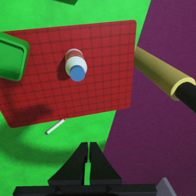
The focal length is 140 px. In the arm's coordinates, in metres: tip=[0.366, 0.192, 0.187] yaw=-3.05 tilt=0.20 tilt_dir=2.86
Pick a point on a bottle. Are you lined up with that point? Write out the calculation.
Bottle: at (75, 64)
Where the gripper would land: (76, 74)
Error right in the picture ~ 0.001 m
Error up in the picture ~ 0.015 m
Picture right, in the arm's axes = (cos(yaw), sin(yaw)) = (cos(-3.05), sin(-3.05)) = (-0.996, -0.091)
Picture up, in the arm's axes = (-sin(yaw), cos(yaw)) = (0.091, -0.996)
Move = error right * picture right + error up * picture up = 0.001 * (-0.996, -0.091) + 0.015 * (0.091, -0.996) = (0.000, -0.015) m
New position = tip + move = (0.366, 0.192) + (0.000, -0.015) = (0.366, 0.177) m
Length of the move = sqrt(0.000**2 + (-0.015)**2) = 0.015 m
Lined up (within 0.02 m)? 0.015 < 0.02, so yes
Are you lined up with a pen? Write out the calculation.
Pen: at (55, 126)
Where the gripper would land: (76, 74)
Error right in the picture ~ -0.082 m
Error up in the picture ~ -0.216 m
Picture right, in the arm's axes = (cos(yaw), sin(yaw)) = (cos(-3.05), sin(-3.05)) = (-0.996, -0.091)
Picture up, in the arm's axes = (-sin(yaw), cos(yaw)) = (0.091, -0.996)
Move = error right * picture right + error up * picture up = -0.082 * (-0.996, -0.091) + (-0.216) * (0.091, -0.996) = (0.062, 0.223) m
New position = tip + move = (0.366, 0.192) + (0.062, 0.223) = (0.428, 0.415) m
Length of the move = sqrt(0.062**2 + 0.223**2) = 0.231 m
Lined up (within 0.02 m)? 0.231 >= 0.02, so no
